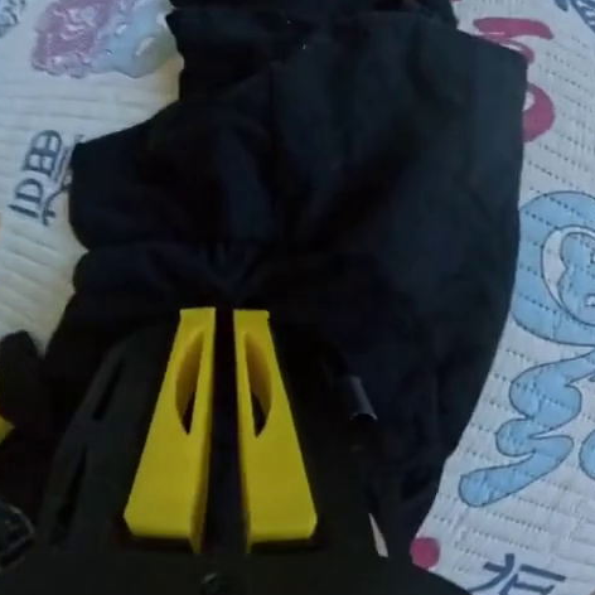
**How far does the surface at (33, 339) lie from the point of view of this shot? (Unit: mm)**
189mm or so.

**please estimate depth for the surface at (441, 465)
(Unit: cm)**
Depth: 15.1cm.

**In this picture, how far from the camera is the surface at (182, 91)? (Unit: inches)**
7.2in from the camera.

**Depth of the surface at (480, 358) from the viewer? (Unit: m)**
Around 0.153m.

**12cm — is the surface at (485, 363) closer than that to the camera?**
no

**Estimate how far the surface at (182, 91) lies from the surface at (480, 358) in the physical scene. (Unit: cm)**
Close to 21.3cm.

